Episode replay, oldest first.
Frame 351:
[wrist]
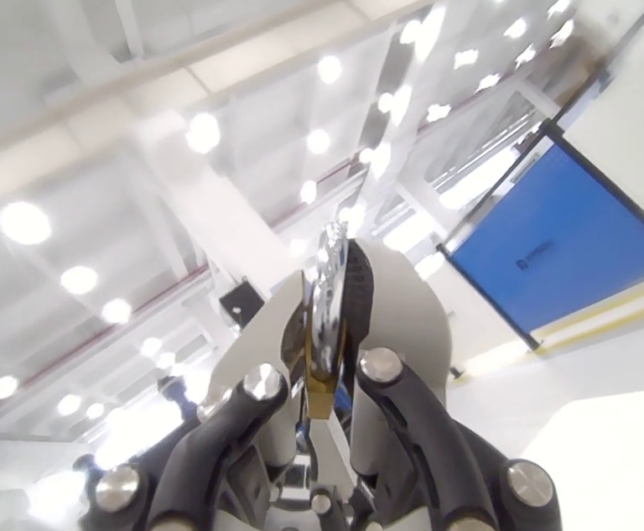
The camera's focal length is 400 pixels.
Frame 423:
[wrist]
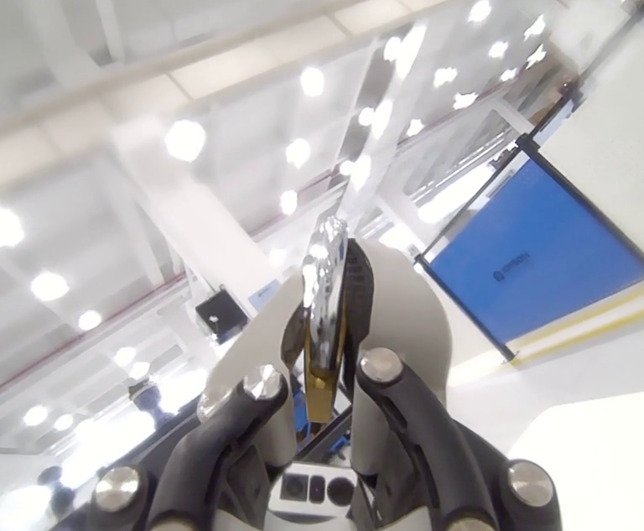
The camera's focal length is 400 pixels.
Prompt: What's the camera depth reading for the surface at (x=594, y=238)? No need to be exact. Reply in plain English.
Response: The picture puts the surface at (x=594, y=238) at a depth of 214 cm.

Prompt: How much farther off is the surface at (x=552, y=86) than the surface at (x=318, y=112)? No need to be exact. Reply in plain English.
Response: Seen from the camera, the surface at (x=552, y=86) lies further off than the surface at (x=318, y=112) by about 111 cm.

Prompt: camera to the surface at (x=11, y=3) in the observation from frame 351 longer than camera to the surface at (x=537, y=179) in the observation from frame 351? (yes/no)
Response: Yes.

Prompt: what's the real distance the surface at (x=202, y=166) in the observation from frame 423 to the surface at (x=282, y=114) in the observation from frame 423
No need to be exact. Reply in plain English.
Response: The segment joining the surface at (x=202, y=166) in the observation from frame 423 and the surface at (x=282, y=114) in the observation from frame 423 has a length of 106 cm.

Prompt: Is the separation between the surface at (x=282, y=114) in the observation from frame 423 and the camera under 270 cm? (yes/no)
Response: No.

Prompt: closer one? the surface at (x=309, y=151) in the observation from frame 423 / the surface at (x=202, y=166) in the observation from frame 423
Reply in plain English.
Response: Measured from the camera, the closer of the surface at (x=309, y=151) in the observation from frame 423 and the surface at (x=202, y=166) in the observation from frame 423 is the surface at (x=202, y=166) in the observation from frame 423.

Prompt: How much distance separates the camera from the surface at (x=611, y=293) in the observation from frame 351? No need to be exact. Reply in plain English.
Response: The distance between the lens and the surface at (x=611, y=293) in the observation from frame 351 is 231 cm.

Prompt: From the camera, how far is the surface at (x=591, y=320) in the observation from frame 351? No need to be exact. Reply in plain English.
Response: The camera depth at the surface at (x=591, y=320) in the observation from frame 351 is 248 cm.

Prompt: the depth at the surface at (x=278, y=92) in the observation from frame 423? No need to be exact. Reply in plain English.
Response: The distance from the camera to the surface at (x=278, y=92) in the observation from frame 423 is 432 cm.

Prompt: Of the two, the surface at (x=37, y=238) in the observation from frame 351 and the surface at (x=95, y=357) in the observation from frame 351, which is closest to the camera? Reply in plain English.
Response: Looking at the surface at (x=37, y=238) in the observation from frame 351 and the surface at (x=95, y=357) in the observation from frame 351, the camera sits closer to the surface at (x=37, y=238) in the observation from frame 351.

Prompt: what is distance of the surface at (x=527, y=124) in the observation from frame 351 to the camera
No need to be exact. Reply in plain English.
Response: The range from the camera to the surface at (x=527, y=124) in the observation from frame 351 is 628 cm.

